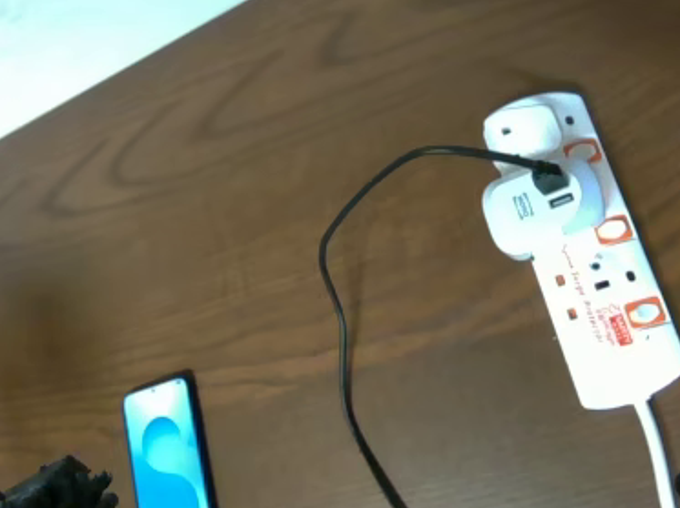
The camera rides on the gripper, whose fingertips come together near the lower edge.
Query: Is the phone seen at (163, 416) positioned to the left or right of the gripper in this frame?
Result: Left.
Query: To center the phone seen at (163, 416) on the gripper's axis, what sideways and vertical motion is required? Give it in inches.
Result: 6.8 inches left, then 9.6 inches down.
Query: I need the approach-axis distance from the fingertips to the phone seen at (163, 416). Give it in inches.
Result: Approx. 12.9 inches.
